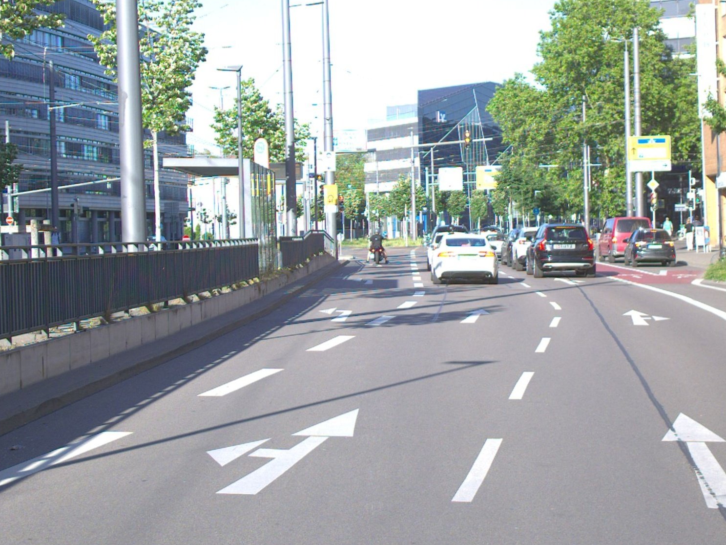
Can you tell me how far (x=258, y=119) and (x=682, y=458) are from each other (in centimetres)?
3782

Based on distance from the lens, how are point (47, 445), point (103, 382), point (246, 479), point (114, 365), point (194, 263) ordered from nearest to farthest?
point (246, 479), point (47, 445), point (103, 382), point (114, 365), point (194, 263)

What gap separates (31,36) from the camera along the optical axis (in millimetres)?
17863

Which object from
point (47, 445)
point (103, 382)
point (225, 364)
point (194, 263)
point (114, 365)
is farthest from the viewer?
point (194, 263)

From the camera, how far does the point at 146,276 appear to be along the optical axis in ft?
71.6

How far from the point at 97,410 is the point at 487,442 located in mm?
4027

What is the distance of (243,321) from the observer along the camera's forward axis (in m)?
27.5

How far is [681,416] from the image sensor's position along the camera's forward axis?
15.3 meters

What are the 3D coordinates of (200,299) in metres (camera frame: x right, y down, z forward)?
(-2.50, 0.42, 25.80)

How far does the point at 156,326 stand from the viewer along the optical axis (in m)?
21.7

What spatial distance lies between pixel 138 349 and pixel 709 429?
847 cm

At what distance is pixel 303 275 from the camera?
4425 cm

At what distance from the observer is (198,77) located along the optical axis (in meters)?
29.6

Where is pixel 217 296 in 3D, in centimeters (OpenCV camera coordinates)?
(-239, 39, 2740)

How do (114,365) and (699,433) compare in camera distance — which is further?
(114,365)

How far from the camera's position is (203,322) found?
25333mm

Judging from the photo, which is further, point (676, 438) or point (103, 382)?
point (103, 382)

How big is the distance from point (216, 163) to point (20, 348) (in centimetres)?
2134

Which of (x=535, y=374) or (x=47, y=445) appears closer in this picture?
(x=47, y=445)

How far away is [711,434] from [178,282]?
11.6 meters

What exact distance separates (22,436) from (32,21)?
665cm

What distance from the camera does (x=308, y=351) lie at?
23064 mm

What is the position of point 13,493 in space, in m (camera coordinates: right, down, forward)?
(-2.24, 1.41, 10.70)
